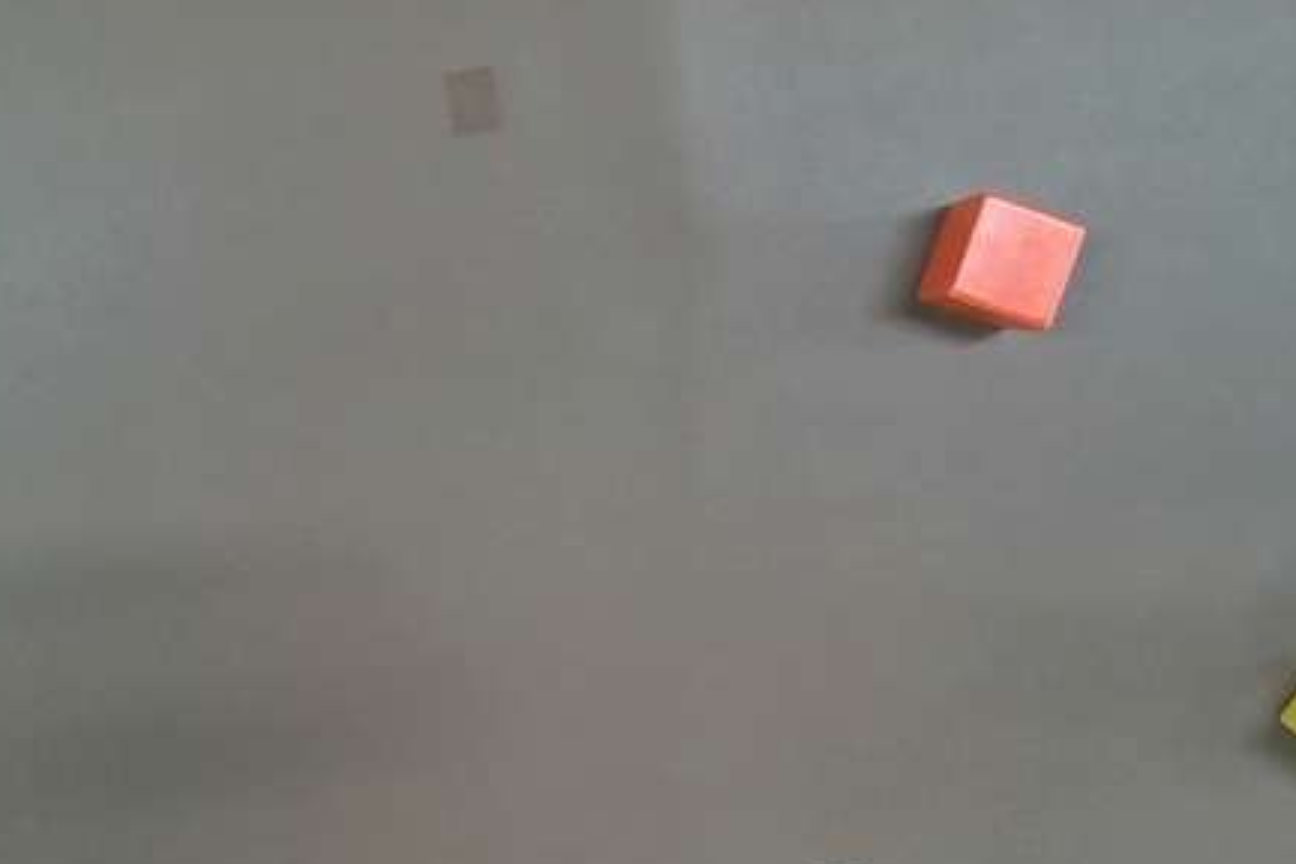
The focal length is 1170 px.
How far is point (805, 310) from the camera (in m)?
0.564
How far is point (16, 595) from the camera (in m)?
0.579
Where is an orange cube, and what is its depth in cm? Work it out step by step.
Location: (1006, 256)
Opposite edges: (936, 240), (1066, 283)
Span in pixels = sqrt((1066 - 936)^2 + (283 - 240)^2) = 137 px
Real span ≈ 6.1 cm
Distance from the camera = focal length * real span / span in pixels = 1170 * 6.1 / 137 = 52.1 cm
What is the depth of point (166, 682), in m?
0.585
